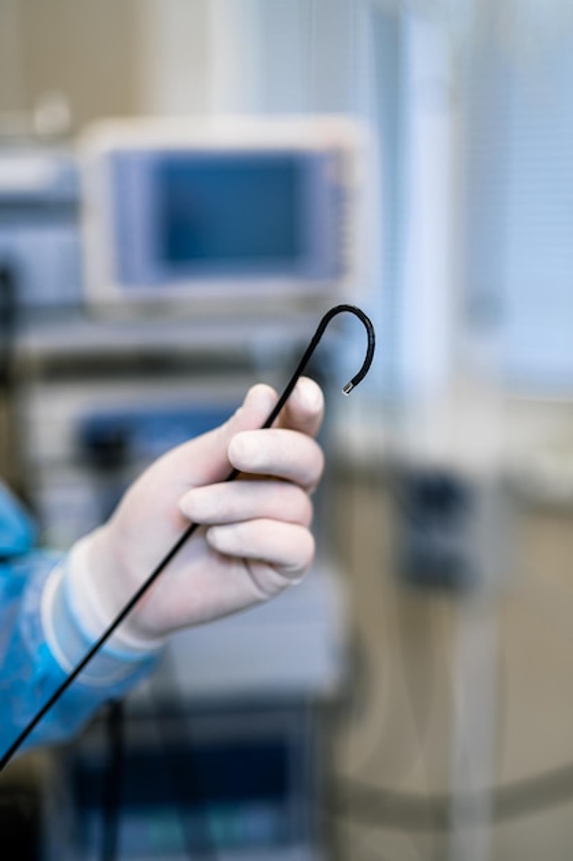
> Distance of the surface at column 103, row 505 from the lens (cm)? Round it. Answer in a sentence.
The camera's distance to the surface at column 103, row 505 comes out to 85 cm.
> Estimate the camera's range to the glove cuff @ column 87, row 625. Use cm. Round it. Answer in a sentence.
From the viewpoint of this photo, the glove cuff @ column 87, row 625 is 60 cm away.
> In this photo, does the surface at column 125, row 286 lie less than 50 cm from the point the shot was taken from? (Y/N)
N.
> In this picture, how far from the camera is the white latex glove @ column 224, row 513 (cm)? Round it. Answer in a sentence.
The range from the camera to the white latex glove @ column 224, row 513 is 53 cm.
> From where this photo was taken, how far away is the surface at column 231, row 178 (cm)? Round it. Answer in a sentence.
The surface at column 231, row 178 lies at roughly 84 cm from the camera.
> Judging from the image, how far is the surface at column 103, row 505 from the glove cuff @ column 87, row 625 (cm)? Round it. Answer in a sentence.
A straight line from the surface at column 103, row 505 to the glove cuff @ column 87, row 625 would be 26 cm long.
